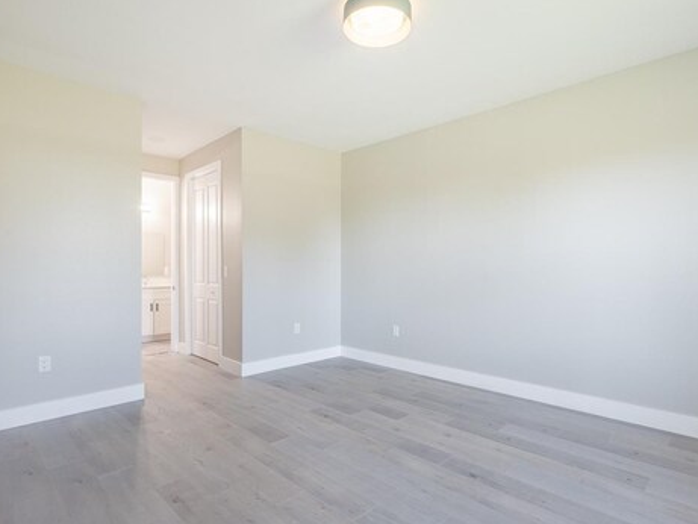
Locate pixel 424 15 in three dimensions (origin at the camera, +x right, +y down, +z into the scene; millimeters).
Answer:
(460, -1462, 2409)

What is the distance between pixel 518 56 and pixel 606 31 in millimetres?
543

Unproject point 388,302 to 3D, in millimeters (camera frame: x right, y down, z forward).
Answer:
(486, 480, 4799)

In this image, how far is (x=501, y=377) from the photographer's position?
3.71 meters

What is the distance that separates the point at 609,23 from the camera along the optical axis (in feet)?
7.93

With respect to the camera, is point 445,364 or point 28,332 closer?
point 28,332

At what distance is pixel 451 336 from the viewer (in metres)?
4.14

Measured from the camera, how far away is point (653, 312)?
9.24 feet

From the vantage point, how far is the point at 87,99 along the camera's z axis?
3471 millimetres

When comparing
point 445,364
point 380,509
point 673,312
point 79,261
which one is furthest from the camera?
point 445,364

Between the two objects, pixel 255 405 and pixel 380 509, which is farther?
pixel 255 405

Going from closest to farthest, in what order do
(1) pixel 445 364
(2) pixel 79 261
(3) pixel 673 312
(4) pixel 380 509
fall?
(4) pixel 380 509
(3) pixel 673 312
(2) pixel 79 261
(1) pixel 445 364

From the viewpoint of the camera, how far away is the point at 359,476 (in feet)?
7.57

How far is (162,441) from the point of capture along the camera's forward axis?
2.81m

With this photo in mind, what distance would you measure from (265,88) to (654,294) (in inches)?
135

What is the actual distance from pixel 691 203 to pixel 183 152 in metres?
5.36

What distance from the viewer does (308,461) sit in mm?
2500

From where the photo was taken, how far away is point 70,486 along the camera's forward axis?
2.27 metres

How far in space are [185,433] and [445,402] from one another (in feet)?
6.86

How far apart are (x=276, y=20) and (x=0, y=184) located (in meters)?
2.34

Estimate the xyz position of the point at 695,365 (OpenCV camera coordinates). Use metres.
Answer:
(2.38, 0.71, 2.64)

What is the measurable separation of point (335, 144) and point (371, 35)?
277 centimetres

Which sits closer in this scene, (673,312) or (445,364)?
(673,312)
